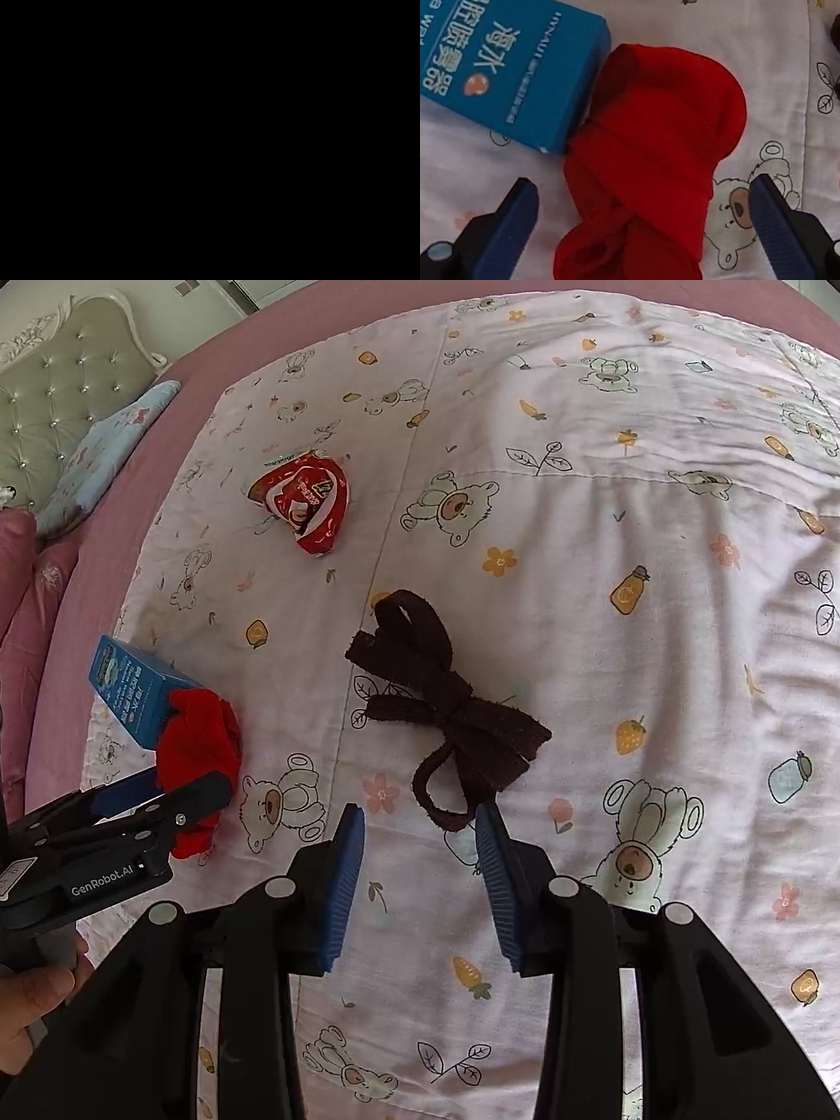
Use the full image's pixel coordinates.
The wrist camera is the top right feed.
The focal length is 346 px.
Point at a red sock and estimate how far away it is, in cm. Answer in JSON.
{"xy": [649, 166], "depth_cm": 10.1}
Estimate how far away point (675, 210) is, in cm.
10.1
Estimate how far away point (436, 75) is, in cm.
9.6
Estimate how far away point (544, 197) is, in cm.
13.3
